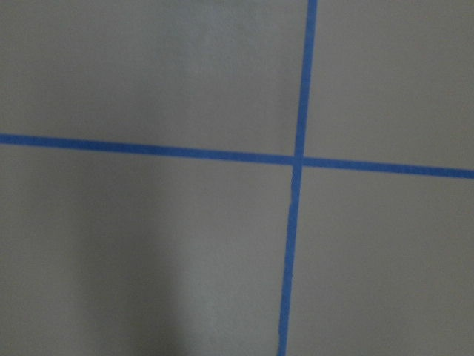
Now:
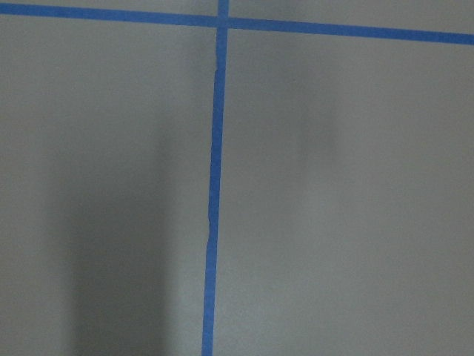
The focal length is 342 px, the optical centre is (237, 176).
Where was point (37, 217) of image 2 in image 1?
[126, 334]
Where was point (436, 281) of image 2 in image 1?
out of view
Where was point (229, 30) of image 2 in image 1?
[302, 166]
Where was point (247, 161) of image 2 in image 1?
[315, 282]
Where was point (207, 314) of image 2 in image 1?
out of view
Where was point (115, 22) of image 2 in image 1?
[202, 159]
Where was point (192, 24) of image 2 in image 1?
[270, 161]
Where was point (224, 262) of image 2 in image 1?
out of view
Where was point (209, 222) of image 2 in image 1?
[280, 337]
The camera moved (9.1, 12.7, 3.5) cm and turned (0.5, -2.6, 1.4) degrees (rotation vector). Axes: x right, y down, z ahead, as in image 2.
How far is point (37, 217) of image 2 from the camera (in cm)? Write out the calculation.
In image 1: (126, 334)
Lens distortion: small
Corrected for the turn = (126, 334) rotated by (-0.5, 2.6, -1.4) degrees = (146, 338)
Parallax in y = 338 − 217 = 121 px
Pixels from centre = 338 − 176 = 162 px
Depth = (focal length × move down − pixels from centre × move ahead) ÷ parallax = (342 × 12.7 − 162 × 3.5) ÷ 121 = (4343.4 − 567) ÷ 121 = 3776.4 ÷ 121 = 31.2 cm
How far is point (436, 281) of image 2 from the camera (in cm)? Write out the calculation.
In image 1: out of view, so can't triangulate
Depth by eye ≈ 33.4 cm
